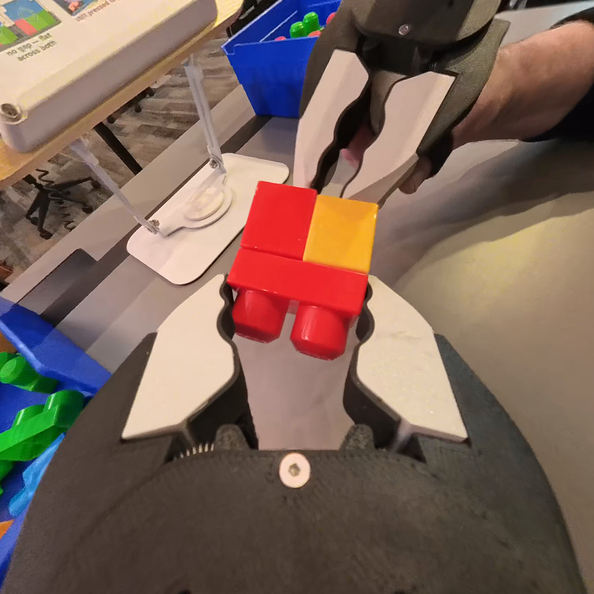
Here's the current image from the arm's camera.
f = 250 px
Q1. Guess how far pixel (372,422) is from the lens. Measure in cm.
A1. 6.8 cm

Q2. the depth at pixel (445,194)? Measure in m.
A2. 0.260 m

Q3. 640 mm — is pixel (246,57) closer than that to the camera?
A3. Yep

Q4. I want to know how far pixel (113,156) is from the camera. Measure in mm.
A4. 2600 mm

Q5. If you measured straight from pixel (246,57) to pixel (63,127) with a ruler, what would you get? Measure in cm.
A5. 30.8 cm

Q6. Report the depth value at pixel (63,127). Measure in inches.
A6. 7.4 in

